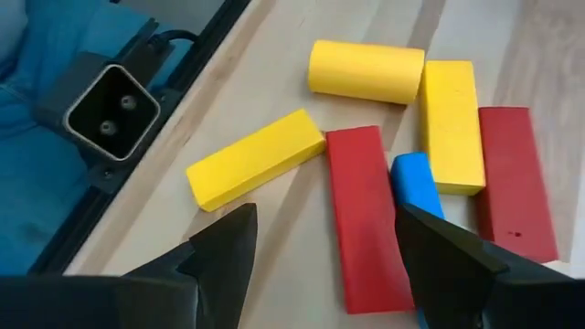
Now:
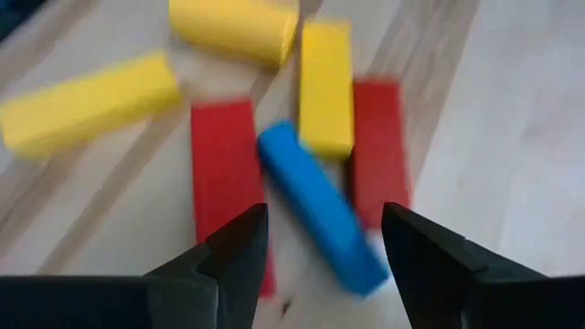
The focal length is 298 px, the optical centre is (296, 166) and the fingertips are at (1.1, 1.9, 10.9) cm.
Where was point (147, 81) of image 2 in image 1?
[297, 136]
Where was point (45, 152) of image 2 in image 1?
[222, 205]
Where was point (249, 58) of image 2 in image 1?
[379, 102]
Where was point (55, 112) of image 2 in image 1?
[228, 171]
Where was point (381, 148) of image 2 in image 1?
[517, 176]
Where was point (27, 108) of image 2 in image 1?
[206, 169]
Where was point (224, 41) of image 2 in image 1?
[356, 90]
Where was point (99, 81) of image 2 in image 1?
[256, 141]
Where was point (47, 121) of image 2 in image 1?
[223, 179]
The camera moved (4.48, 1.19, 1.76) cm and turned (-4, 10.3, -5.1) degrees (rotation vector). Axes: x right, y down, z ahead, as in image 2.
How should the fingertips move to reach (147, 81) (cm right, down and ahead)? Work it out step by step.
In image 1: (297, 136)
Lens distortion: small
With the camera's turn undone = (297, 136) rotated by (4, -10.3, 5.1) degrees = (246, 112)
Shift in x = 246 - 147 = 99 px
Pixels from centre = 246 - 296 = -50 px
Depth = (focal length * move right - pixels from centre * move ahead) / shift = (298 * 4.48 - (-50) * 1.76) / 99 = (1335.04 - (-88)) / 99 = 1423.04 / 99 = 14.4 cm
Right of the camera = (x - centre x) * depth / focal length = (147 - 296) * 14.4 / 298 = -7.2 cm
Down from the camera = (y - centre y) * depth / focal length = (81 - 166) * 14.4 / 298 = -4.1 cm
From the fingertips = (right, down, depth) - fingertips = (-7.2, -4.1, 14.4) - (1.1, 1.9, 10.9) = (-8.3, -6.0, 3.5) cm
Between the fingers? no
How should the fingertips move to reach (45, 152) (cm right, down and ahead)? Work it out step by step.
In image 1: (222, 205)
Lens distortion: small
With the camera's turn undone = (222, 205) rotated by (4, -10.3, 5.1) degrees = (160, 176)
Shift in x = 160 - 45 = 115 px
Pixels from centre = 160 - 296 = -136 px
Depth = (focal length * move right - pixels from centre * move ahead) / shift = (298 * 4.48 - (-136) * 1.76) / 115 = (1335.04 - (-239.36)) / 115 = 1574.4 / 115 = 13.7 cm
Right of the camera ~ -11.7 cm
Down from the camera ~ -0.7 cm
From the fingertips = (right, down, depth) - fingertips = (-11.7, -0.7, 13.7) - (1.1, 1.9, 10.9) = (-12.8, -2.6, 2.8) cm
Between the fingers? no
